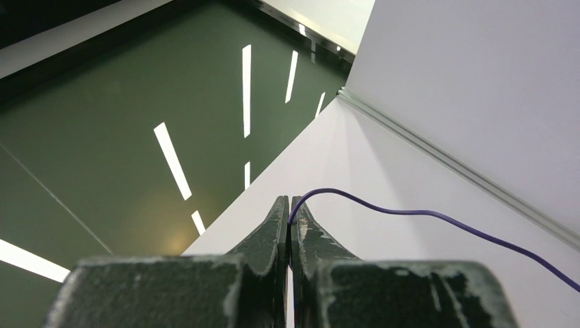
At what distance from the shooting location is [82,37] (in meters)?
1.103

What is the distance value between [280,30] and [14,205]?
4.105 ft

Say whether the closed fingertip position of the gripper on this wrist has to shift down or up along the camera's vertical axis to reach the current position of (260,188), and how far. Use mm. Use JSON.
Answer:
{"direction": "down", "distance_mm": 47}

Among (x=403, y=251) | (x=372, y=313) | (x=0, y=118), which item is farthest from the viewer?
(x=0, y=118)

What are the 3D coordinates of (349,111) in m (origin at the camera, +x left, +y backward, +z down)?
(-0.186, -0.999, -0.182)

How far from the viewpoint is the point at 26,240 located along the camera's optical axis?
77.3 centimetres

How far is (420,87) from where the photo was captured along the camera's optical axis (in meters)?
0.844

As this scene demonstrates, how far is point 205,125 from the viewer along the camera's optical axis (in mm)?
1092

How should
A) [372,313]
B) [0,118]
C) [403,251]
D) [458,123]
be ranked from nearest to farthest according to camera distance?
[372,313] < [403,251] < [458,123] < [0,118]

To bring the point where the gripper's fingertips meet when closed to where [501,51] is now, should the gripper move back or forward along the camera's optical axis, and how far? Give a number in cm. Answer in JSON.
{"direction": "forward", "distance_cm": 50.9}

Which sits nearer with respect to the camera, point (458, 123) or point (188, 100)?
point (458, 123)

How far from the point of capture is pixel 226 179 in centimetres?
102.0

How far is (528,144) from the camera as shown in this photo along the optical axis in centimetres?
75.7

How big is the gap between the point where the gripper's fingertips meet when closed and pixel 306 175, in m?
0.704

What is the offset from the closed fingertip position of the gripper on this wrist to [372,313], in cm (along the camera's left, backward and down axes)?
(-1.0, 12.0, -0.4)

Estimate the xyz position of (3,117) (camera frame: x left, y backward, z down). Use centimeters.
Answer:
(91.8, -92.5, -14.8)

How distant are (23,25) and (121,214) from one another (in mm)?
773

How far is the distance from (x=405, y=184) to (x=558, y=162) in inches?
14.58

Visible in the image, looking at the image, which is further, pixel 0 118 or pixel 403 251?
pixel 0 118

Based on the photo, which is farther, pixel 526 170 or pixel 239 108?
pixel 239 108

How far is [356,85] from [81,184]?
2.986 feet

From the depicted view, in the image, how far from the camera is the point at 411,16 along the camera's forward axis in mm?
730

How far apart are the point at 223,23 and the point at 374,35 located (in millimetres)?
843

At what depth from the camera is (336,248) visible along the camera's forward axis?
8.4 centimetres

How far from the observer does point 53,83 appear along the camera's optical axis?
102.7cm

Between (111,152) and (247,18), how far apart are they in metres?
0.920

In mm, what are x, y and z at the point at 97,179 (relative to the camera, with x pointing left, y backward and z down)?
(602, -893, 44)
